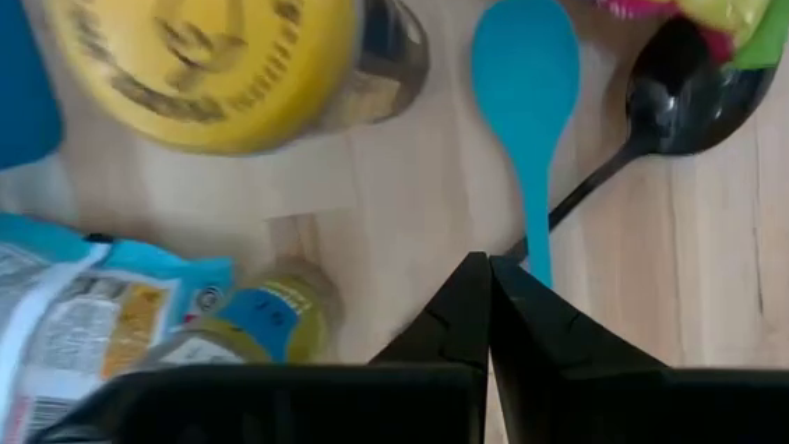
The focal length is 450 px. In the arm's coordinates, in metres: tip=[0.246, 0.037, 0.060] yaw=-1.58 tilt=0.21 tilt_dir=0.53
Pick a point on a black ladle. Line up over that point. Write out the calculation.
Black ladle: pixel (693, 98)
Where the gripper would land: (493, 208)
Error right in the image ~ 0.066 m
Error up in the image ~ 0.044 m
Image right, in the arm's axes = (cos(yaw), sin(yaw)) = (cos(-1.58), sin(-1.58)) = (-0.009, -1.000)
Image up, in the arm's axes = (-sin(yaw), cos(yaw)) = (1.000, -0.009)
Move = error right * image right + error up * image up = 0.066 * (-0.009, -1.000) + 0.044 * (1.000, -0.009) = (0.043, -0.066) m
Target = tip + move = (0.246, 0.037) + (0.043, -0.066) = (0.289, -0.029) m
Distance to move = sqrt(0.043**2 + (-0.066)**2) = 0.079 m
Lined up already (within 0.02 m)? 0.079 >= 0.02, so no
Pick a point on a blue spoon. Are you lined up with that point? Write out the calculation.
Blue spoon: pixel (525, 56)
Where the gripper would land: (493, 208)
Error right in the image ~ 0.009 m
Error up in the image ~ 0.057 m
Image right, in the arm's axes = (cos(yaw), sin(yaw)) = (cos(-1.58), sin(-1.58)) = (-0.009, -1.000)
Image up, in the arm's axes = (-sin(yaw), cos(yaw)) = (1.000, -0.009)
Move = error right * image right + error up * image up = 0.009 * (-0.009, -1.000) + 0.057 * (1.000, -0.009) = (0.057, -0.010) m
Target = tip + move = (0.246, 0.037) + (0.057, -0.010) = (0.303, 0.027) m
Distance to move = sqrt(0.057**2 + (-0.010)**2) = 0.058 m
Lined up (within 0.02 m)? 0.058 >= 0.02, so no
